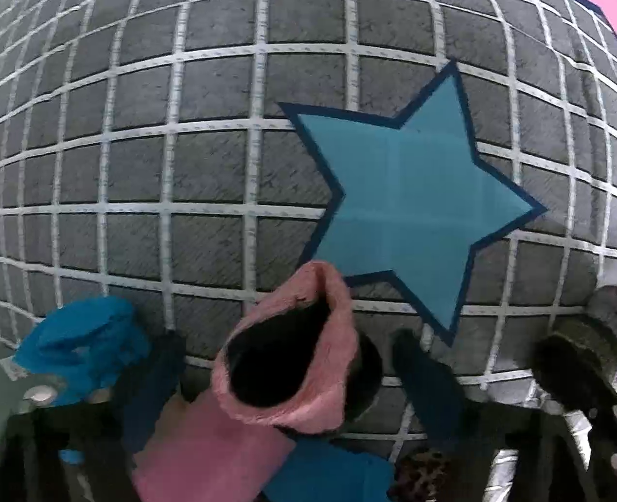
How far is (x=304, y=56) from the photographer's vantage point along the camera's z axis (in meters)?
0.197

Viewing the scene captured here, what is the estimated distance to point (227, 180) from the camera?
8.80 inches

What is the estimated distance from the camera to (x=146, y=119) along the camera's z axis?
20.9 cm

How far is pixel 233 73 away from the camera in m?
0.201

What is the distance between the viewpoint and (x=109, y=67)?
0.635 feet

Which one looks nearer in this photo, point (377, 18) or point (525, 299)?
point (377, 18)

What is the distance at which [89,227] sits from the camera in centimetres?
23.2

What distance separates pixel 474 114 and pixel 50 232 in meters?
0.426

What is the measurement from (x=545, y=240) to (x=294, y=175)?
0.235 m

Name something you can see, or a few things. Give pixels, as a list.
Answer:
- blue star [407,204]
- pink sock [290,355]

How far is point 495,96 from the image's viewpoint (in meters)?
0.198

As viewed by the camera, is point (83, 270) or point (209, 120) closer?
point (209, 120)

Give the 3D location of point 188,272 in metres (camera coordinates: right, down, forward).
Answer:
(-0.103, 0.018, 0.243)

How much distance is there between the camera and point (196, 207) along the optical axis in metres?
0.229

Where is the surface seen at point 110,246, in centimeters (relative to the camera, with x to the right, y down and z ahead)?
(-18.5, -0.5, 23.7)

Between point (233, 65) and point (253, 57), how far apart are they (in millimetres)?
18

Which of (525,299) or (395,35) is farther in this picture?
(525,299)

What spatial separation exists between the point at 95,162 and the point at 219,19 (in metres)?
0.170
